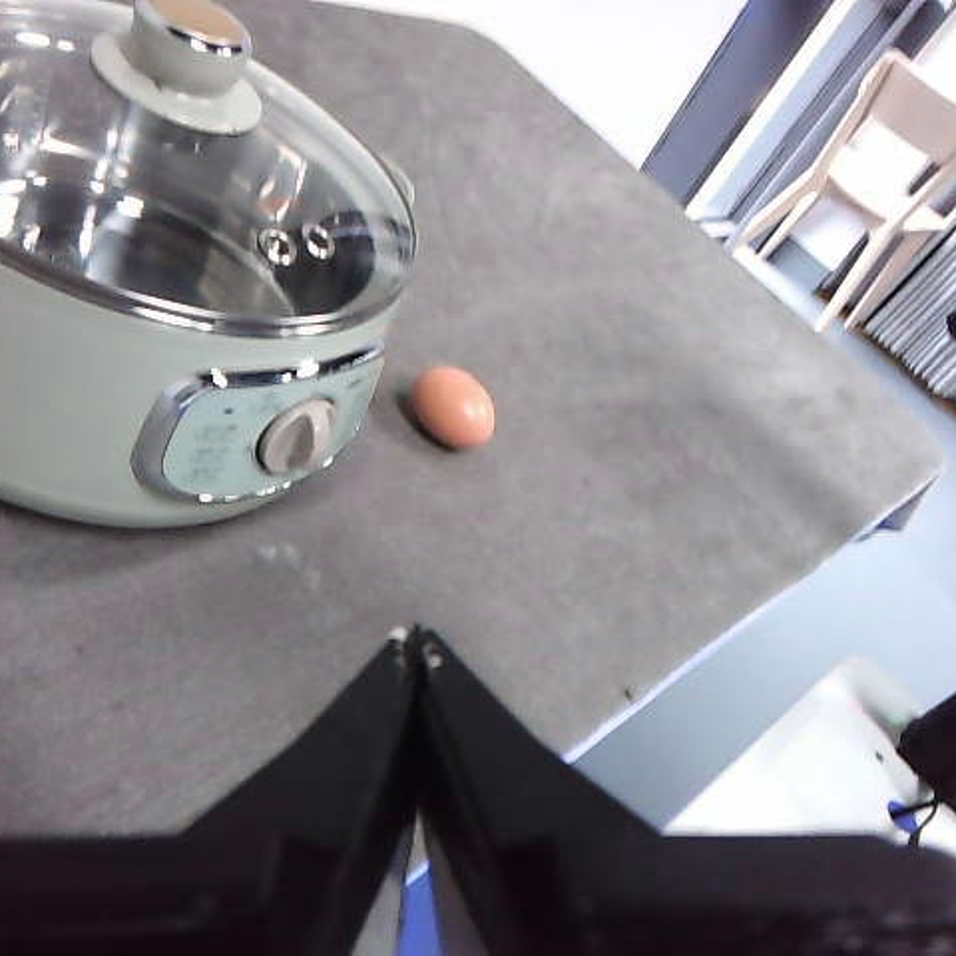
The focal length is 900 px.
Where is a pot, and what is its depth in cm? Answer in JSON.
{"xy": [0, 401], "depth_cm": 34.2}
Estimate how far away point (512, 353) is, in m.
0.675
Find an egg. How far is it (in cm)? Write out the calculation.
Position in the image: (451, 409)
Edge pixels: (418, 375), (486, 443)
Size in pixels = sqrt((486 - 418)^2 + (443 - 375)^2) = 96 px
Real size: about 6.0 cm
Distance from the camera = focal length * real size / size in pixels = 900 * 6.0 / 96 = 56.2 cm
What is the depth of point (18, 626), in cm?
36.5
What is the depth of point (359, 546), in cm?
47.5
